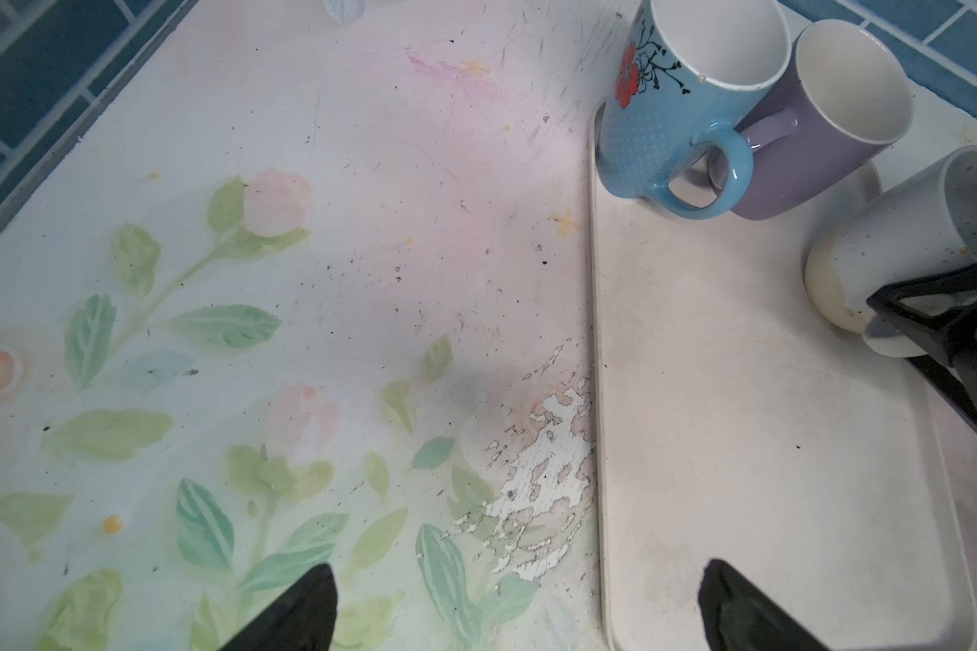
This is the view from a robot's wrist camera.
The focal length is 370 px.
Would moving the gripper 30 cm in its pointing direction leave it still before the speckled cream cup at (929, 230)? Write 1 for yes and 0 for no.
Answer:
0
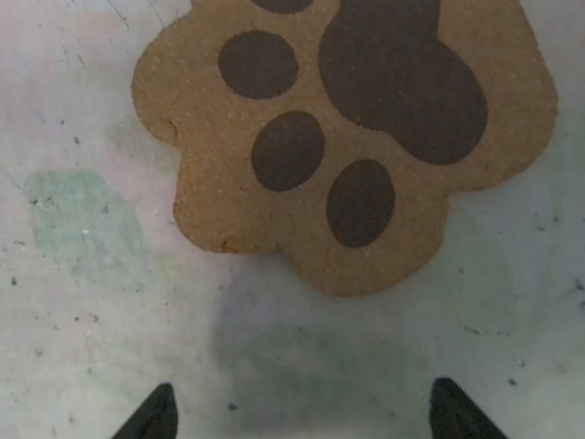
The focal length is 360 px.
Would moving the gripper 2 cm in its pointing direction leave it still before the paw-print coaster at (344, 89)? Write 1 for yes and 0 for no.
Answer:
1
